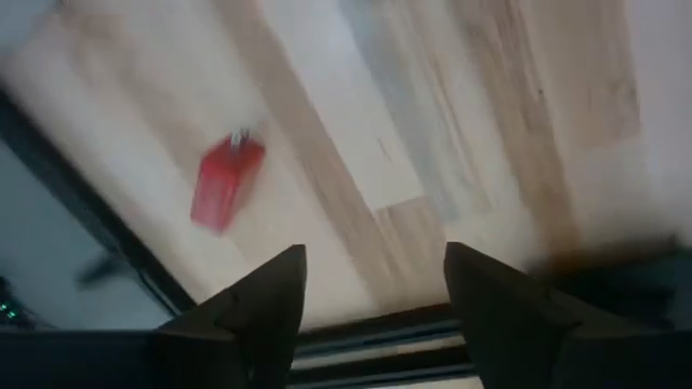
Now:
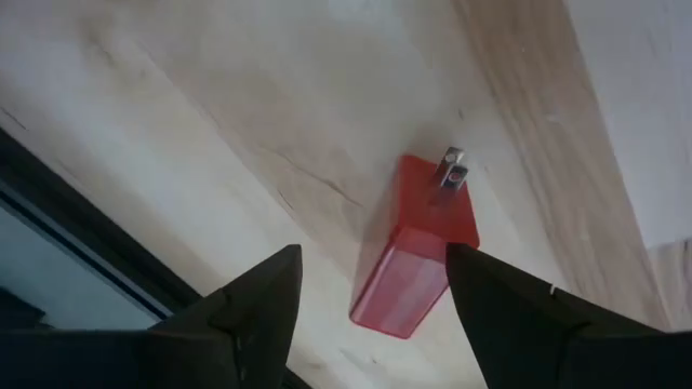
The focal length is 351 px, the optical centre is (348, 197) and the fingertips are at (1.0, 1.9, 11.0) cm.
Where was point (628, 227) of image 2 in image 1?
[358, 195]
